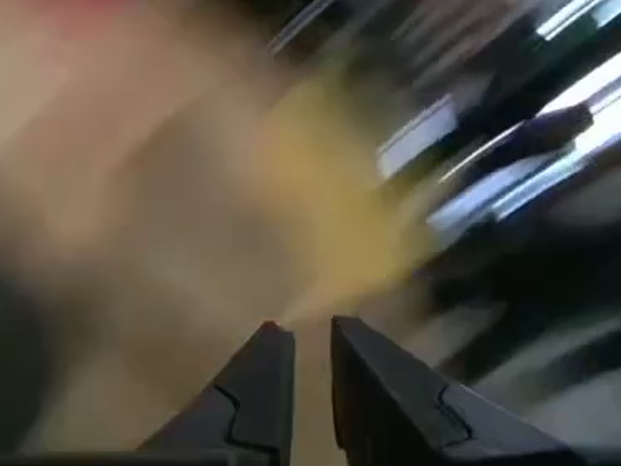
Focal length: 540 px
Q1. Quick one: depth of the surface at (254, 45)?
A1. Approximately 26.9 inches.

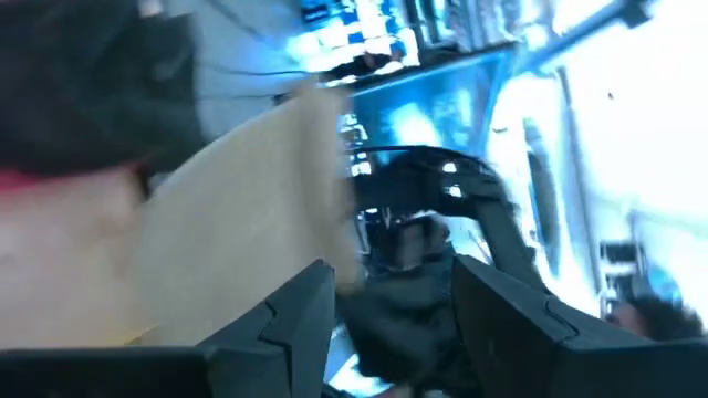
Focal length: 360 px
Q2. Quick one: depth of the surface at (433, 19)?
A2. Approximately 186.2 inches.

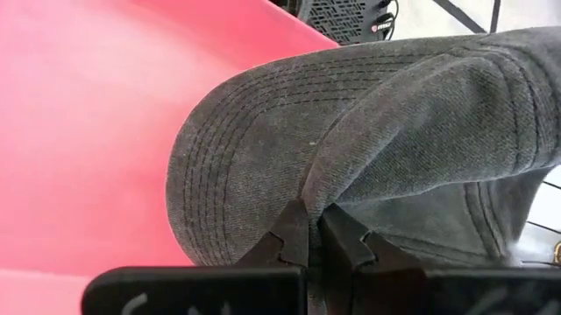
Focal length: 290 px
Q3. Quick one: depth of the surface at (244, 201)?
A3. Approximately 4.6 inches.

